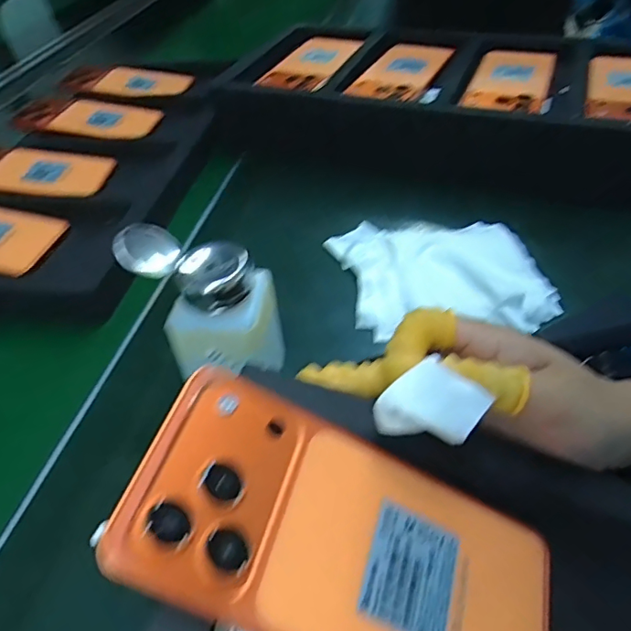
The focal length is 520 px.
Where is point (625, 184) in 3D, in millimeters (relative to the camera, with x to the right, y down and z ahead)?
(265, -112, 447)

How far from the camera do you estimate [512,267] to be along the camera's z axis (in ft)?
1.273

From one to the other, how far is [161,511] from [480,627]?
0.401 feet

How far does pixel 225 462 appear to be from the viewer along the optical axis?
0.590ft

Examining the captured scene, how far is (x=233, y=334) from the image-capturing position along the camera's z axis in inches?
11.26

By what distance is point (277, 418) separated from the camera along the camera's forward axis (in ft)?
0.648

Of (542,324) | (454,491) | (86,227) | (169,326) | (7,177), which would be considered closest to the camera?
(454,491)

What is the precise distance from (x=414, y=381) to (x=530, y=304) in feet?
0.677

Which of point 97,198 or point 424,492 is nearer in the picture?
point 424,492

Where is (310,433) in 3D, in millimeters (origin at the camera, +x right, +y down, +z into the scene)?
(-2, 45, 200)

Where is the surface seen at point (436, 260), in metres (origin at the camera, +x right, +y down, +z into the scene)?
(0.094, -0.043, 0.405)

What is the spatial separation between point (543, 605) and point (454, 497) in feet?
0.166

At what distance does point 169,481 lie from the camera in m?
0.169

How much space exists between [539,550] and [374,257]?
248mm

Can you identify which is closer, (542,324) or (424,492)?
(424,492)

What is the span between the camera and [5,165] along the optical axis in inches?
21.22

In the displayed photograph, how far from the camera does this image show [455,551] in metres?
0.199

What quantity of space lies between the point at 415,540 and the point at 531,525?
58mm

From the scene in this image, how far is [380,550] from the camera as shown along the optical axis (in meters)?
0.188

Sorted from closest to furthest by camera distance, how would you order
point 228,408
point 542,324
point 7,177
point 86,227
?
point 228,408
point 542,324
point 86,227
point 7,177

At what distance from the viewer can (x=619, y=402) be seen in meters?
0.221

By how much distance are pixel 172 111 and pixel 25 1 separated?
7.140 feet

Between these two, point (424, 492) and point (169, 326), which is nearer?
point (424, 492)
